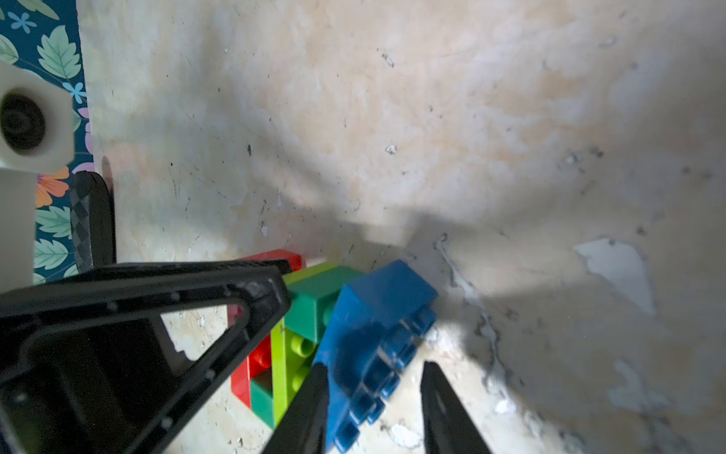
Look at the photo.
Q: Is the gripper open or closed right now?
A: It looks partly open
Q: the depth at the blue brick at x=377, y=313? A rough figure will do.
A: Around 9 cm.
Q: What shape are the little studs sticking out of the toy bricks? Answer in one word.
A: Cylindrical
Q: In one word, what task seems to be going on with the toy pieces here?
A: Stacking
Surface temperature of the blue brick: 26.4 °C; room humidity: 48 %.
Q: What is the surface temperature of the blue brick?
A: 26.4 °C
